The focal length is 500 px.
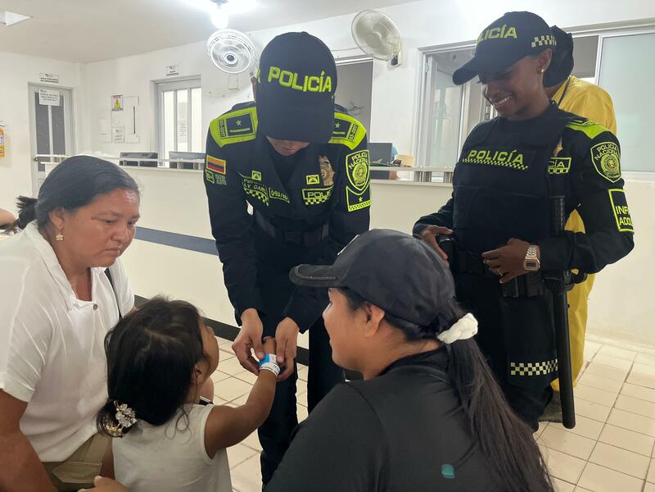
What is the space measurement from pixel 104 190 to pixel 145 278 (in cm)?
286

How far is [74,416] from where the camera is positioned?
49.3 inches

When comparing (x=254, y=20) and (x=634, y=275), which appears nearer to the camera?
(x=634, y=275)

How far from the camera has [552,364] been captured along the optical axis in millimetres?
1333

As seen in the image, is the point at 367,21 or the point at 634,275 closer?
the point at 634,275

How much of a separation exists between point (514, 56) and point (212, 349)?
1080mm

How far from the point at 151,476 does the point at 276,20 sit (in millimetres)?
6256

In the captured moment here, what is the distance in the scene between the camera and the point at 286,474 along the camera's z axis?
0.69 metres

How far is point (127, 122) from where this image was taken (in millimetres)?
8688

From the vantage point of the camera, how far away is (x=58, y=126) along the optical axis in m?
9.25

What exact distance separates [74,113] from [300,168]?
31.2 feet

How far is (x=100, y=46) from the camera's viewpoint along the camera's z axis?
796 centimetres

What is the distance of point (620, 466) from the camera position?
217cm

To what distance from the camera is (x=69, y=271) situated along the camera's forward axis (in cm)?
121

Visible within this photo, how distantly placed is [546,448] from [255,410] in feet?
5.45

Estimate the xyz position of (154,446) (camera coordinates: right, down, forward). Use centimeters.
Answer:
(-39, 45, 111)

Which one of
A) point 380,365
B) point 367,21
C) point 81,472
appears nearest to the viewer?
point 380,365

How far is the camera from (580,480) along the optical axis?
6.75ft

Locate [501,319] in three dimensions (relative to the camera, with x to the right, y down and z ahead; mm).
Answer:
(462, 194, 1323)

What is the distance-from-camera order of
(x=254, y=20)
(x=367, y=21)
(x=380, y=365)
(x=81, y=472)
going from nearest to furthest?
1. (x=380, y=365)
2. (x=81, y=472)
3. (x=367, y=21)
4. (x=254, y=20)

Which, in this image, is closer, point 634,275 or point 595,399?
point 595,399

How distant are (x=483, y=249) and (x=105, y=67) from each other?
934 centimetres

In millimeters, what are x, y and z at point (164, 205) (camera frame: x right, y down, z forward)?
(-1199, -298, 3662)
